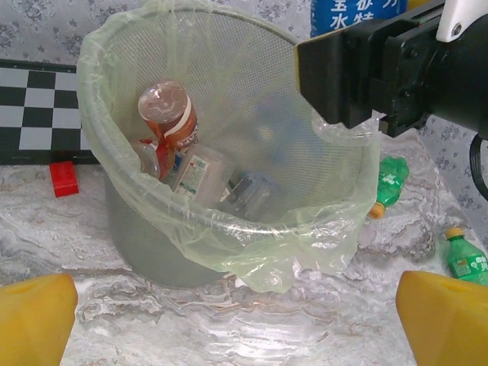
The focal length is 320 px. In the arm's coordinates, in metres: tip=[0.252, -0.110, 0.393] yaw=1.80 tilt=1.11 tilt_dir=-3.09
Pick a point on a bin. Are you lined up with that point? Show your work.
Bin: at (230, 59)
Spot straight below the gripper: below the picture
Error right in the picture ~ 0.043 m
Error up in the picture ~ 0.315 m
Picture right, in the arm's axes = (cos(yaw), sin(yaw)) = (cos(1.80), sin(1.80)) = (-0.227, 0.974)
Picture up, in the arm's axes = (-sin(yaw), cos(yaw)) = (-0.974, -0.227)
Move = error right * picture right + error up * picture up = 0.043 * (-0.227, 0.974) + 0.315 * (-0.974, -0.227) = (-0.317, -0.030) m
Target = tip + move = (0.252, -0.110) + (-0.317, -0.030) = (-0.065, -0.140) m
Distance to move = sqrt((-0.317)**2 + (-0.030)**2) = 0.318 m
Lined up (within 0.02 m)? 0.318 >= 0.02, so no
